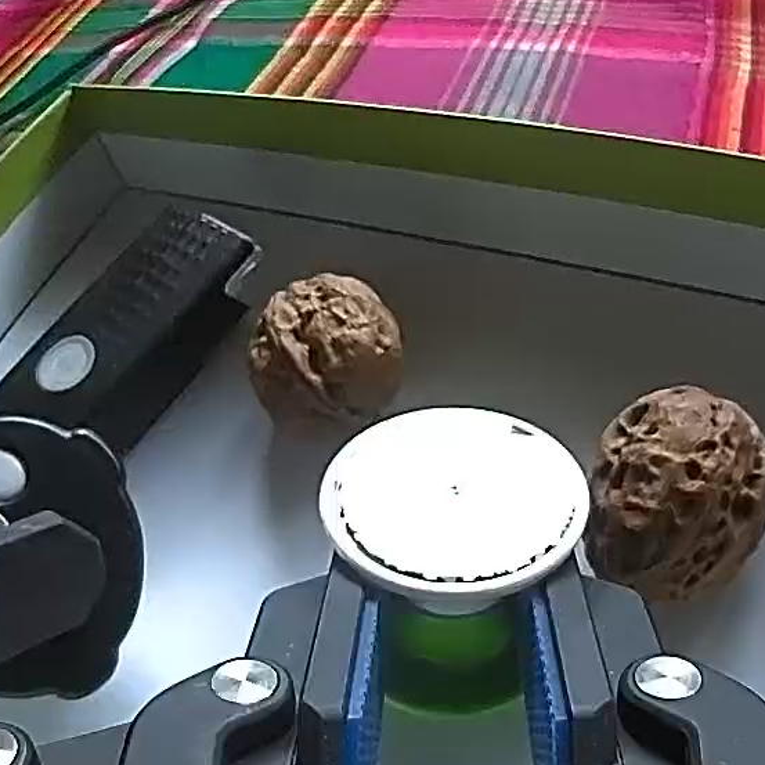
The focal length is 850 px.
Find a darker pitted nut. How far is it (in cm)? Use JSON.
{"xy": [681, 490], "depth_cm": 10.7}
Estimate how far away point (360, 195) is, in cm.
18.0
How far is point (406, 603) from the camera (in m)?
0.10
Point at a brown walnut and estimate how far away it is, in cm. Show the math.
Pixel: (328, 347)
Opposite edges: (248, 362), (403, 337)
Apparent size = sqrt((403 - 248)^2 + (362 - 337)^2) = 157 px
Physical size: about 2.7 cm
Depth = focal length * physical size / apparent size = 850 * 2.7 / 157 = 14.6 cm
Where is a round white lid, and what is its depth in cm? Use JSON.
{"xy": [457, 511], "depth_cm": 10.2}
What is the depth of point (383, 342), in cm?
14.2
